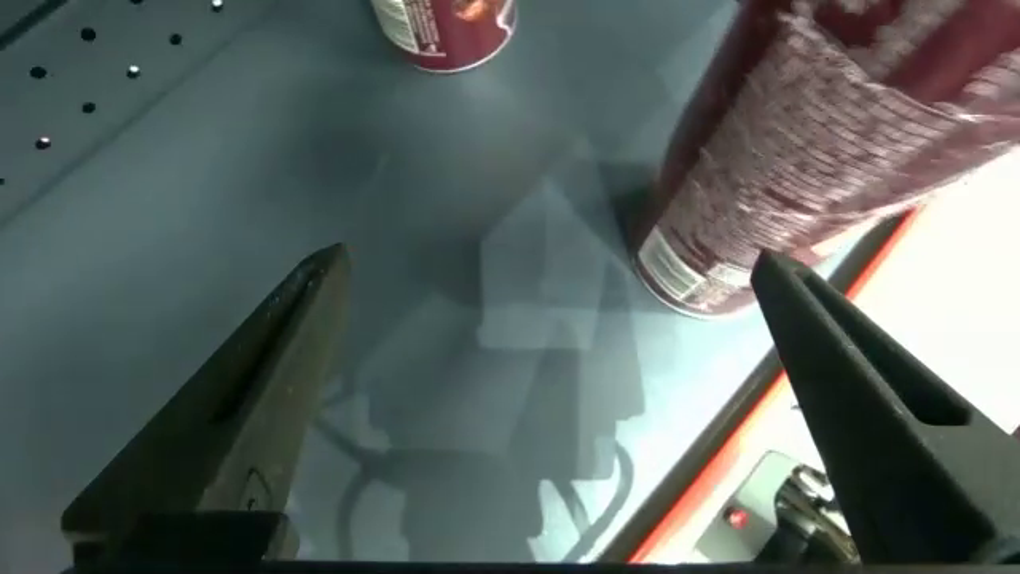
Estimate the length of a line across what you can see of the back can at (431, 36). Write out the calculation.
True size ≈ 5.9 cm
Edge pixels: (384, 36), (512, 36)
Size in the image = 512 - 384 = 128 px
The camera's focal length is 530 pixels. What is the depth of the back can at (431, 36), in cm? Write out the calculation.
Distance = focal length · true size / size in the image = 530 · 5.9 / 128 = 24.4 cm
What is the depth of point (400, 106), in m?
0.25
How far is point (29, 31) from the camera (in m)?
0.20
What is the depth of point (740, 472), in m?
0.20
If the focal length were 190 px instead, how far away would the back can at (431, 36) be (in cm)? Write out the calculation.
Distance = focal length · true size / size in the image = 190 · 5.9 / 128 = 8.8 cm
